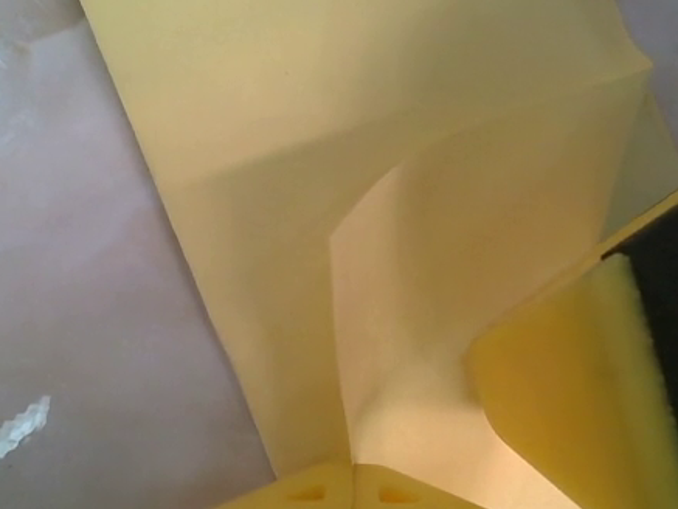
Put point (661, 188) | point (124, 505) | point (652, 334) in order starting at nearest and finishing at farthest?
point (652, 334) → point (124, 505) → point (661, 188)

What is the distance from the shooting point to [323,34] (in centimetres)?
10.0

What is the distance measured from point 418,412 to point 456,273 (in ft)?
0.078

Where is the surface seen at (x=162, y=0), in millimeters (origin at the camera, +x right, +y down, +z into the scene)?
(-27, -39, 94)

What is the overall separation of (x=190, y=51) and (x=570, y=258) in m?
0.074

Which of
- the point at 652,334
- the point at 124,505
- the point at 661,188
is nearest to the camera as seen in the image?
the point at 652,334

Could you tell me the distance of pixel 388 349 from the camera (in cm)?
9.8

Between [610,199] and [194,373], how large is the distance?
81 mm

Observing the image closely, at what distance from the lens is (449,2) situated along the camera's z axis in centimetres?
10.7

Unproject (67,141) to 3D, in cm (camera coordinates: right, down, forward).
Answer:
(-3.9, -1.6, 8.9)

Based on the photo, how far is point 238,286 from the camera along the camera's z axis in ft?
0.306

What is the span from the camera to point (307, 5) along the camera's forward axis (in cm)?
10.0

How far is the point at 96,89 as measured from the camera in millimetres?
91

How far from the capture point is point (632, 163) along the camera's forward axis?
0.382 ft

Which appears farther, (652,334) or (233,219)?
(233,219)

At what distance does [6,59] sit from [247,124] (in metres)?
0.035

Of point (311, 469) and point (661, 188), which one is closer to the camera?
point (311, 469)

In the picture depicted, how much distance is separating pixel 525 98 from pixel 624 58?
27 mm

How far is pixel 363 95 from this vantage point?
100 mm

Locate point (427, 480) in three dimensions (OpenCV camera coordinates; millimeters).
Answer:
(15, 37, 99)

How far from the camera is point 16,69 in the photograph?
0.288 ft

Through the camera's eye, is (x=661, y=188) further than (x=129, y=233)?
Yes
